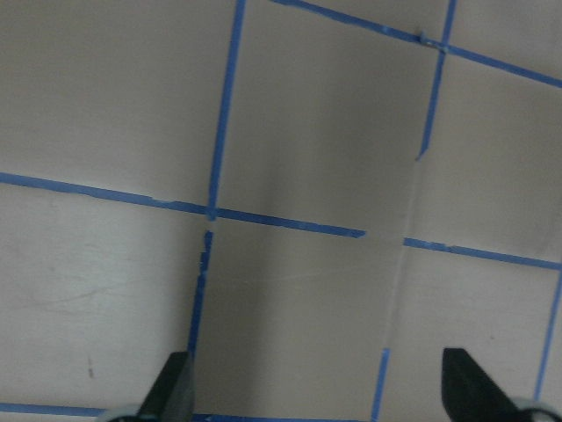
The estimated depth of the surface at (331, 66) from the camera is 0.460 m.
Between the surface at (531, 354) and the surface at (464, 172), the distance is 0.285 m.
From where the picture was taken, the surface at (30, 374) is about 0.430 m away.
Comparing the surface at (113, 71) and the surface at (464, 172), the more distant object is the surface at (464, 172).
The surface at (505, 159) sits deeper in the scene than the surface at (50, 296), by 0.100 m.
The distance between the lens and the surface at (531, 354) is 0.576 m.
